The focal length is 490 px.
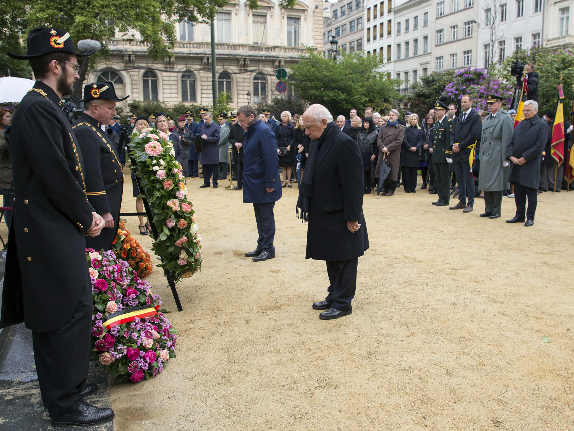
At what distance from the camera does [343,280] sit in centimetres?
473

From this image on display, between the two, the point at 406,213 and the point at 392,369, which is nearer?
the point at 392,369

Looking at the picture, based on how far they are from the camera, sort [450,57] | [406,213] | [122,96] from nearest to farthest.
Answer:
[406,213] → [122,96] → [450,57]

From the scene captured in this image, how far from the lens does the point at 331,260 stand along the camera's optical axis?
15.4 feet

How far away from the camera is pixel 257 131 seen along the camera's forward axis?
665 centimetres

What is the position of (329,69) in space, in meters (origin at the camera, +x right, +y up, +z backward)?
(2.88, 9.82, -33.17)

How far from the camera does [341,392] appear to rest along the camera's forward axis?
3355 mm

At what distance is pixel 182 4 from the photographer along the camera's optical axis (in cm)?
2043

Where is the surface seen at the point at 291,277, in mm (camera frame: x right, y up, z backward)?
(57, -761, -6083)

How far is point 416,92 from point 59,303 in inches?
1210

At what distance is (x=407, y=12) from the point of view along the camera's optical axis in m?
61.4

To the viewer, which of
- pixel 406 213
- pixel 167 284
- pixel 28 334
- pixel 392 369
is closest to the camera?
pixel 392 369

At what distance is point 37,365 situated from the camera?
9.60 feet

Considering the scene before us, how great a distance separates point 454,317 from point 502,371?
1051mm

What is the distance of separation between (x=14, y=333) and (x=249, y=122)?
3.74 m

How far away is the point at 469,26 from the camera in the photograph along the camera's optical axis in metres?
49.2

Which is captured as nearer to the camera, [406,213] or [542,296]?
[542,296]

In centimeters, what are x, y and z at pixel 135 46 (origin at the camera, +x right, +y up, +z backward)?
(-1219, 1358, -4020)

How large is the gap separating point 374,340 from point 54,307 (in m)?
2.52

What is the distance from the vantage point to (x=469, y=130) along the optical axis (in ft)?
33.2

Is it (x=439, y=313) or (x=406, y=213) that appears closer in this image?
(x=439, y=313)

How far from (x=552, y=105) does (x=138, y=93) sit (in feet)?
109

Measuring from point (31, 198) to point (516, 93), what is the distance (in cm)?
1162
